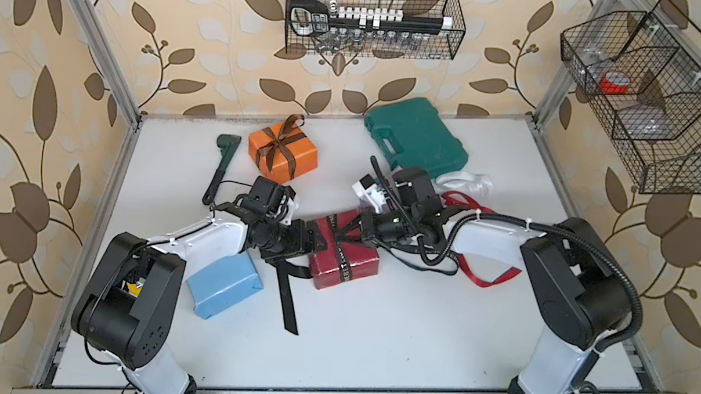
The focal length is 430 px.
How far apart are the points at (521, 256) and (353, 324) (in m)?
0.44
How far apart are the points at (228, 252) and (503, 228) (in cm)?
39.4
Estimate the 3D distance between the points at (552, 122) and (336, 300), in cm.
81.7
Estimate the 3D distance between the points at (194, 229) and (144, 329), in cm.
15.1
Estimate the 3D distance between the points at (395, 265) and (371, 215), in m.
0.20
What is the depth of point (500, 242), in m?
0.58
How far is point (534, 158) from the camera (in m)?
1.14
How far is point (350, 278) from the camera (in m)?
0.89
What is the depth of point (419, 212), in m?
0.75
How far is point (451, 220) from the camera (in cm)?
68.9
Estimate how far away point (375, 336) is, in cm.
84.8
